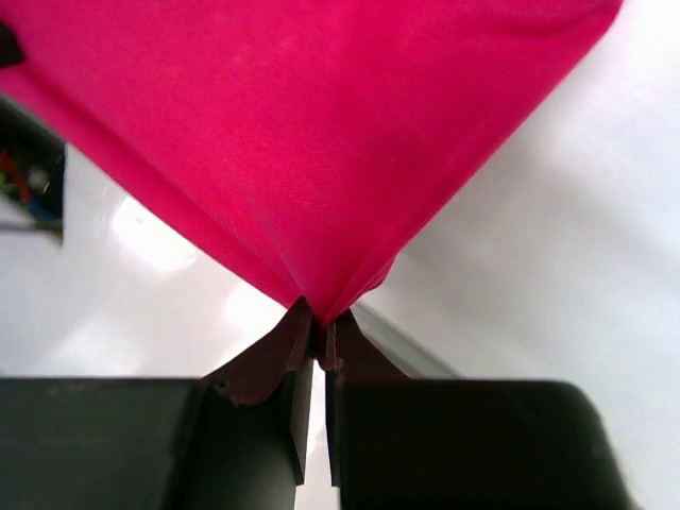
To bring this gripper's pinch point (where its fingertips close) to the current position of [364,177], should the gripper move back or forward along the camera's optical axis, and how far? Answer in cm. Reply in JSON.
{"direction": "forward", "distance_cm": 3.8}

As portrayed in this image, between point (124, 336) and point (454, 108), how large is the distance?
0.390 meters

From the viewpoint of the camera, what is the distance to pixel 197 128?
20.8cm

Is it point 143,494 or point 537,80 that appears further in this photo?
point 537,80

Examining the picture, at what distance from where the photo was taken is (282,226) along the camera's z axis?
0.192 m

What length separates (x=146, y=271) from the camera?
0.351 meters

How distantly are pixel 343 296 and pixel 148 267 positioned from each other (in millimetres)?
265

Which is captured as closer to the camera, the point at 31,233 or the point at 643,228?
the point at 643,228

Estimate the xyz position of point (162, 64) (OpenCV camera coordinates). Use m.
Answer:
(-0.089, -0.099, 0.207)

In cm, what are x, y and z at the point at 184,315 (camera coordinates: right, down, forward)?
(-13.5, 4.6, 35.8)

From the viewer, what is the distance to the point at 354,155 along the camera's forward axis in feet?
0.611

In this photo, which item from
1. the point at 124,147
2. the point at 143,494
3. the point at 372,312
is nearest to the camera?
the point at 143,494

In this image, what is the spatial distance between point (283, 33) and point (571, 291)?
7.24 inches

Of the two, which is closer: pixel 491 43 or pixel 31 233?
pixel 491 43

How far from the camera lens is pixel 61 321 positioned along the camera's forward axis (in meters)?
0.466

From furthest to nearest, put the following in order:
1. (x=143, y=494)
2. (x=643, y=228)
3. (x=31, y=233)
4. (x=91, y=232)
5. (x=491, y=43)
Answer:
(x=31, y=233)
(x=91, y=232)
(x=643, y=228)
(x=491, y=43)
(x=143, y=494)

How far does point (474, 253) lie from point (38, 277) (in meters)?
0.453

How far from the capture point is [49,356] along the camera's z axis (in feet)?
1.718

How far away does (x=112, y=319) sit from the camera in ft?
1.364

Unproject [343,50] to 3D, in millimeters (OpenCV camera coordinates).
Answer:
(1, -89, 175)

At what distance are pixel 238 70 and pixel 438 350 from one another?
19.3 centimetres

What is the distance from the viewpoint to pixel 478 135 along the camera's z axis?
0.569ft

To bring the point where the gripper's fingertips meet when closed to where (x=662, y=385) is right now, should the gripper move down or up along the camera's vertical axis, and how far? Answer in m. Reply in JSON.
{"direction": "down", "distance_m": 0.047}

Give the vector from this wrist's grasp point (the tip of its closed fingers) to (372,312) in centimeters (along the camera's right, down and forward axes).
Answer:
(2.7, 1.6, 11.8)

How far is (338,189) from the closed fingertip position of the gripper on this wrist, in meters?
0.064

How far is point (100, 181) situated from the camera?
1.052 feet

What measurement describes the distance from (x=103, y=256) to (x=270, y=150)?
25.2cm
